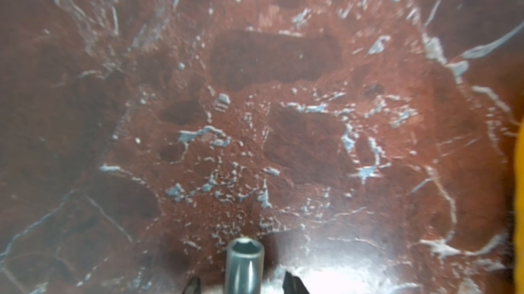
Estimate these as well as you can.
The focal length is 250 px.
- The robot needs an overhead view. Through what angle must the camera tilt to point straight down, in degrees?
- approximately 10 deg
